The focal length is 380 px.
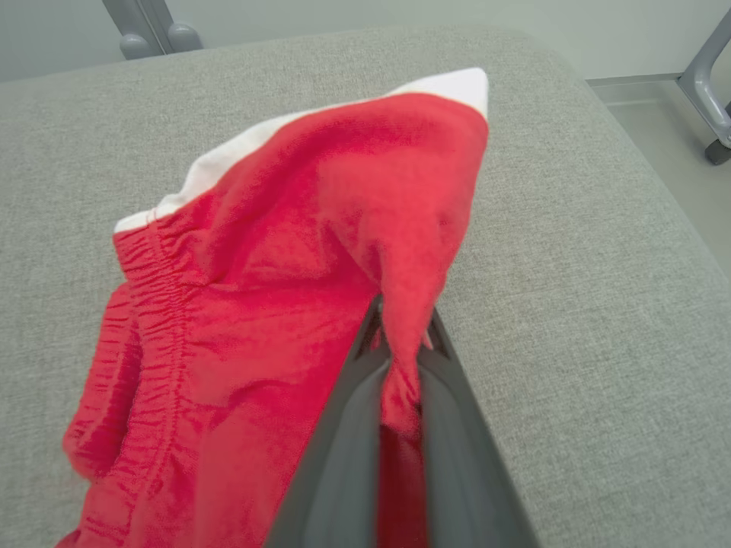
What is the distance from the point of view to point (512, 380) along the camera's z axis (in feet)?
0.548

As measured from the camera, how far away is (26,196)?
210 mm

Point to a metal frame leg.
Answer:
(707, 92)

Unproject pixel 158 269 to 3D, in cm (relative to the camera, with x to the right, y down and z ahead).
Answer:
(-8.5, -0.2, 15.7)

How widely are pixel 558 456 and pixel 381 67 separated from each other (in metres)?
0.286

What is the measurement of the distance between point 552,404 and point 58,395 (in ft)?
0.710

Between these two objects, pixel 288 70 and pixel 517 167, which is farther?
pixel 288 70

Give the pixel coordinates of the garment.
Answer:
(266, 289)

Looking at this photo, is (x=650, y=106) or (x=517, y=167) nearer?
(x=517, y=167)

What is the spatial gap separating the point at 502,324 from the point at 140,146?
23.5cm

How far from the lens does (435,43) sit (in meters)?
0.315

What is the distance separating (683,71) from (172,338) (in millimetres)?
1038

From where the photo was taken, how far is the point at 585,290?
17.8cm

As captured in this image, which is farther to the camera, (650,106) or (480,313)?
(650,106)

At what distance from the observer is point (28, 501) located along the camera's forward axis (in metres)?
0.145

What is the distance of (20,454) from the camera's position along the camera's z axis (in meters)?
0.152

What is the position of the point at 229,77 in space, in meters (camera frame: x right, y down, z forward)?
(-0.099, -0.143, 0.273)

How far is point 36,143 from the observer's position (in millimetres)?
232

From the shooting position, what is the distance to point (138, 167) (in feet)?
0.731
